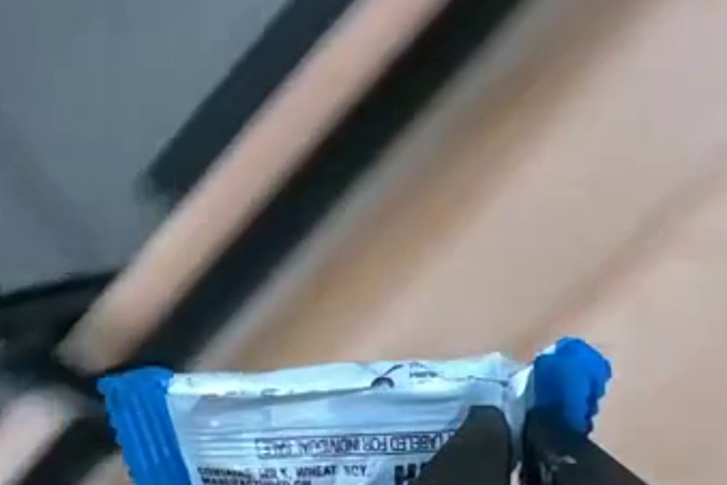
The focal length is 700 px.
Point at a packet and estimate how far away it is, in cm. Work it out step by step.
Position in the image: (256, 458)
Edges: (126, 465), (607, 368)
Apparent size = √((607 - 126)² + (465 - 368)²) = 491 px
Physical size ≈ 7.7 cm
Distance from the camera = focal length · physical size / apparent size = 700 · 7.7 / 491 = 11.0 cm
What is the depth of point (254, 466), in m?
0.110
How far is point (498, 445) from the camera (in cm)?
8.9
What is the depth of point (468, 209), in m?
0.257
